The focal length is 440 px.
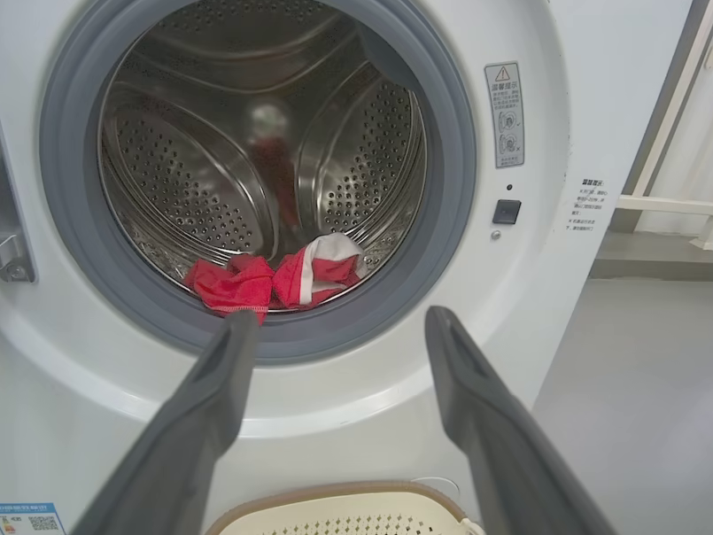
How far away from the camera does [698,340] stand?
1.109m

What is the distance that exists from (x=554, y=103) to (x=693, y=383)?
945 mm

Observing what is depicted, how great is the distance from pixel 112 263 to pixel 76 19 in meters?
0.174

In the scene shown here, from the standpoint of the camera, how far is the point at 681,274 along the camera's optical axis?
1450mm

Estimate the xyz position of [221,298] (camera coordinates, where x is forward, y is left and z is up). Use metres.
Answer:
(0.428, 0.136, -0.033)

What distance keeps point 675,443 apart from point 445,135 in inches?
31.78

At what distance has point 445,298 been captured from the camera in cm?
40.6

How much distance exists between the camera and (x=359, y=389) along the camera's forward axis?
0.440m

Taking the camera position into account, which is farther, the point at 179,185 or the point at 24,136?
the point at 179,185

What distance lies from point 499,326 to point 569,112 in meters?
0.198

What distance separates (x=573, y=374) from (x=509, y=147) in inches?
30.39

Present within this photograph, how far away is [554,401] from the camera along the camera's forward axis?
0.860 m

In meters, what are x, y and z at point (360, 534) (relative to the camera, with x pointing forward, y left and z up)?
(0.500, -0.005, -0.311)

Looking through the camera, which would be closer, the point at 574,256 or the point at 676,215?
the point at 574,256

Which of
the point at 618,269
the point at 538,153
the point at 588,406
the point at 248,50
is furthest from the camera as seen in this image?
the point at 618,269

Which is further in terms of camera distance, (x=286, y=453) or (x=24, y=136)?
(x=286, y=453)

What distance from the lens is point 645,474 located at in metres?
0.717

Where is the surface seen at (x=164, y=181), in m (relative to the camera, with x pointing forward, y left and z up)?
(0.621, 0.286, 0.128)

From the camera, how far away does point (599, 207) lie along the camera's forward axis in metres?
0.371

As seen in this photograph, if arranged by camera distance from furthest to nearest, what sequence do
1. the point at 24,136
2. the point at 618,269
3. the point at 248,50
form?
the point at 618,269 > the point at 248,50 > the point at 24,136

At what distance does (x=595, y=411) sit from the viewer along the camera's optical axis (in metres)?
0.849

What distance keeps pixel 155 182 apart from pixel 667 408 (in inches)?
41.09

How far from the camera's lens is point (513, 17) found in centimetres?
29.2
